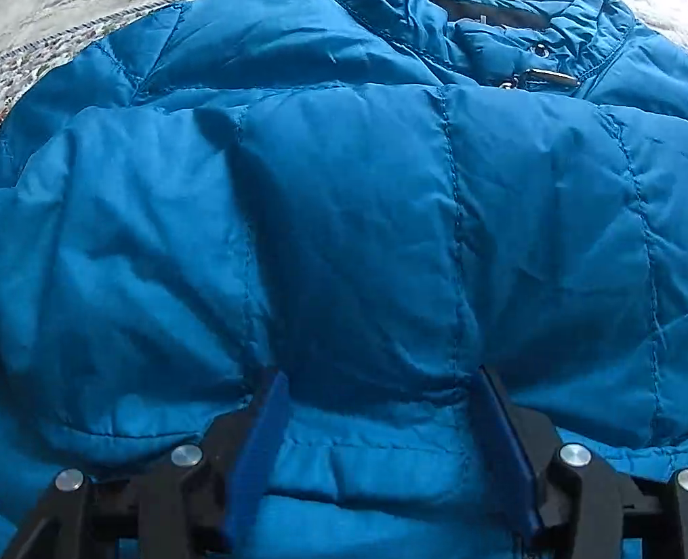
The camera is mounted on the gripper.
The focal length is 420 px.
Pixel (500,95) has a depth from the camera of 4.7 inches.
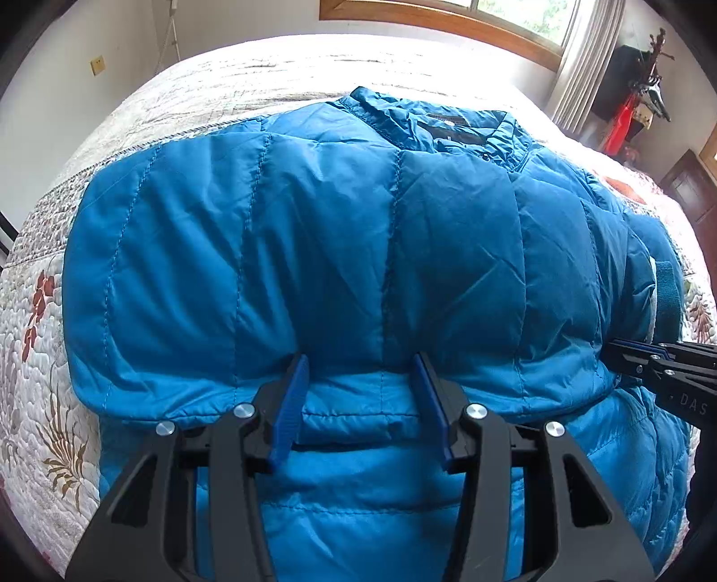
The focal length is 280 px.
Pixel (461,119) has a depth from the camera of 8.8 inches.
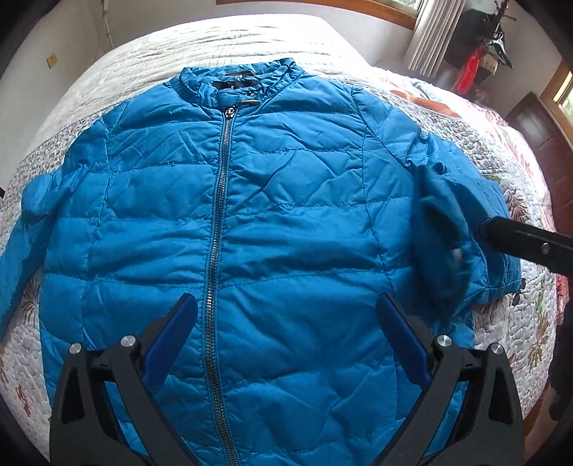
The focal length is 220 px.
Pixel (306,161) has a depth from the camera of 7.7 inches.
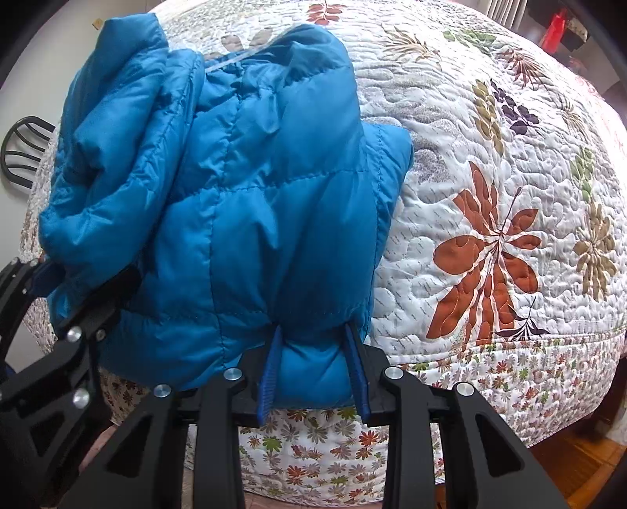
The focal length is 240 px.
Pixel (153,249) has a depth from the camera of 3.9 inches.
